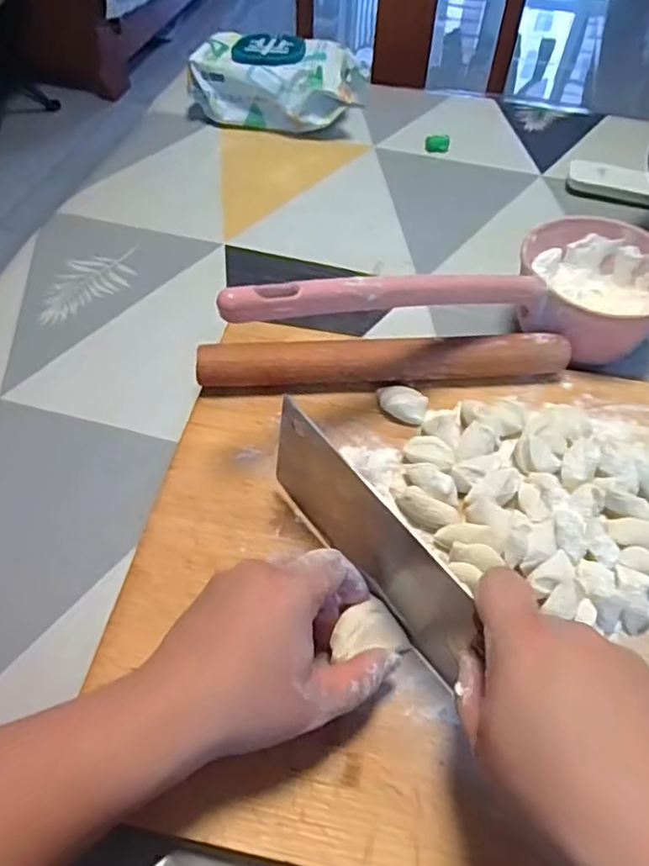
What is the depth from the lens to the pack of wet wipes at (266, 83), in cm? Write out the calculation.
Edges: (187, 62), (365, 83)
Physical size across the view ≈ 20.4 cm
Size in the image = sqrt((365 - 187)^2 + (83 - 62)^2) = 179 px
Focal length ≈ 640 px
Distance from the camera = focal length * physical size / size in the image = 640 * 20.4 / 179 = 72.9 cm
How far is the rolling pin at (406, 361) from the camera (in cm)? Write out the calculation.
Edges: (195, 368), (571, 357)
Physical size across the view ≈ 27.2 cm
Size in the image = sqrt((571 - 195)^2 + (368 - 357)^2) = 376 px
Distance from the camera = focal length * physical size / size in the image = 640 * 27.2 / 376 = 46.3 cm
